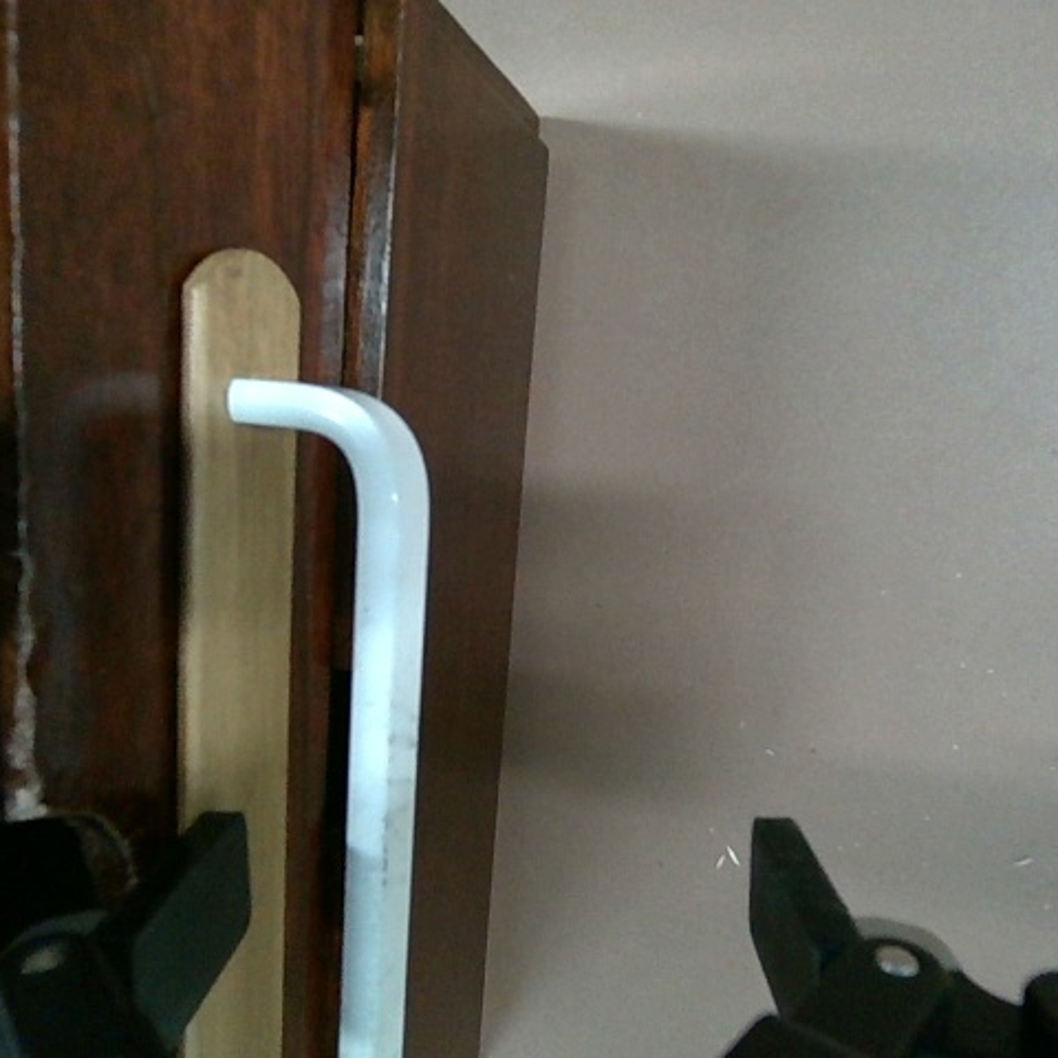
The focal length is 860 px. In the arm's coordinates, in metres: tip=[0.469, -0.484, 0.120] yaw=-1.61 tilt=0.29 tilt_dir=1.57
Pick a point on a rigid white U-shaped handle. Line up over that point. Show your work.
Rigid white U-shaped handle: pixel (353, 419)
Where the gripper would land: (635, 682)
Offset right in the picture ≈ -0.011 m
Offset up in the picture ≈ 0.084 m
Picture right, in the arm's axes = (cos(yaw), sin(yaw)) = (cos(-1.61), sin(-1.61)) = (-0.039, -0.999)
Picture up, in the arm's axes = (-sin(yaw), cos(yaw)) = (0.999, -0.039)
Move = offset right * picture right + offset up * picture up = -0.011 * (-0.039, -0.999) + 0.084 * (0.999, -0.039) = (0.084, 0.008) m
Target = tip + move = (0.469, -0.484) + (0.084, 0.008) = (0.553, -0.476) m
Distance to move = sqrt(0.084^2 + 0.008^2) = 0.084 m
Lined up before moving (within 0.02 m)? 0.084 >= 0.02, so no
